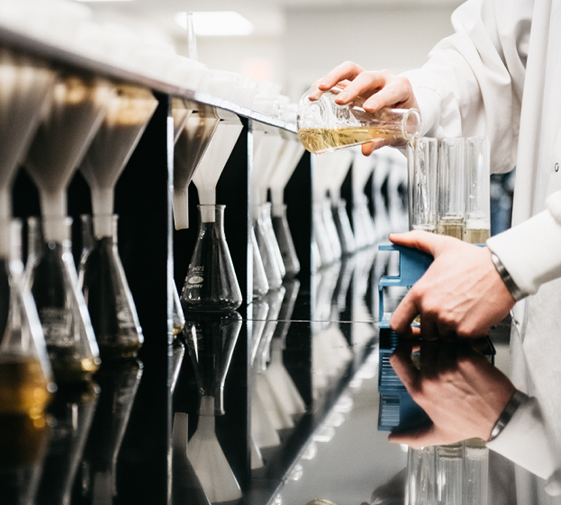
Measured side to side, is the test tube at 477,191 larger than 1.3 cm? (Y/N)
Y
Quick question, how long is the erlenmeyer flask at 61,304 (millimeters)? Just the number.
136
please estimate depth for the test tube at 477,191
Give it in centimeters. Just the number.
104.6
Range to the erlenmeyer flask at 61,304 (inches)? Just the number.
32.6
